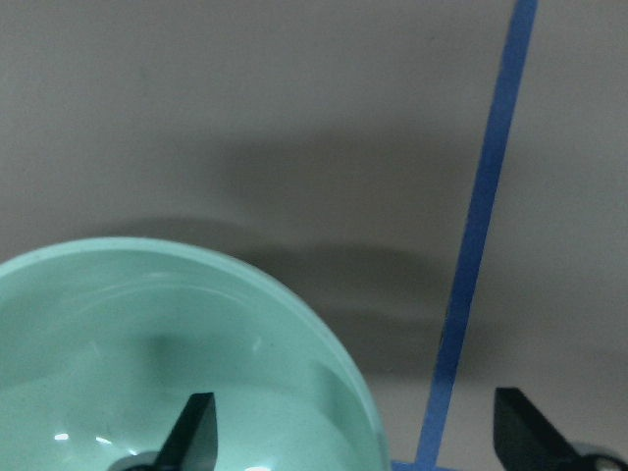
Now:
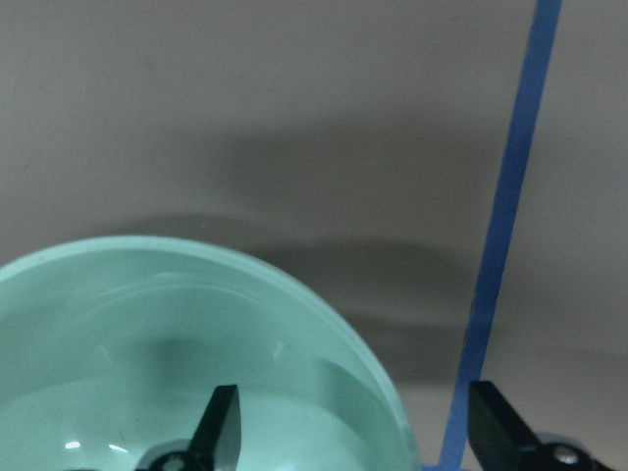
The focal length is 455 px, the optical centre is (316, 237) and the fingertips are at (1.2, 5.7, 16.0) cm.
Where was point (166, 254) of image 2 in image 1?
[156, 256]
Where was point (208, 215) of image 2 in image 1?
[197, 219]
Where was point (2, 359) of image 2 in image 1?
out of view
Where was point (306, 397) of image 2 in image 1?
[289, 394]
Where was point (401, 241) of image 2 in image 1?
[382, 247]
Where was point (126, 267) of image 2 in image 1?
[117, 267]
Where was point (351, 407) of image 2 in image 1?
[331, 405]
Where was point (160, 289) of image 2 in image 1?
[150, 289]
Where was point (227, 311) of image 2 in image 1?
[213, 311]
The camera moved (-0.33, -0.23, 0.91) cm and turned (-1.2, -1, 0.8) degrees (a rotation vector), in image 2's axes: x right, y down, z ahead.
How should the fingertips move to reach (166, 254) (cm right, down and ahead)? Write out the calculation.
Same point in image 1: (156, 256)
Lens distortion: small
Without the rotation = (156, 256) rotated by (1.2, 1, -0.8) degrees = (165, 249)
Parallax in y = 249 - 254 = -5 px, too small to triangulate
Estimated depth ≈ 16.4 cm
Right of the camera = (x - centre x) × depth / focal length = (166 - 316) × 16.4 / 455 = -5.4 cm
Down from the camera = (y - centre y) × depth / focal length = (254 - 237) × 16.4 / 455 = 0.6 cm
From the fingertips = (right, down, depth) - fingertips = (-5.4, 0.6, 16.4) - (1.2, 5.7, 16.0) = (-6.6, -5.1, 0.4) cm
If I closed now, would that point be between the fingertips? no
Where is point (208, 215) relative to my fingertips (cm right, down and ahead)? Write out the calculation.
Same point in image 1: (197, 219)
Lens distortion: small
Without the rotation = (197, 219) rotated by (1.2, 1, -0.8) degrees = (205, 211)
Parallax in y = 211 - 215 = -4 px, too small to triangulate
Estimated depth ≈ 18.0 cm
Right of the camera = (x - centre x) × depth / focal length = (208 - 316) × 18.0 / 455 = -4.3 cm
Down from the camera = (y - centre y) × depth / focal length = (215 - 237) × 18.0 / 455 = -0.9 cm
From the fingertips = (right, down, depth) - fingertips = (-4.3, -0.9, 18.0) - (1.2, 5.7, 16.0) = (-5.5, -6.6, 2.0) cm
If I closed now, would that point be between the fingertips? no
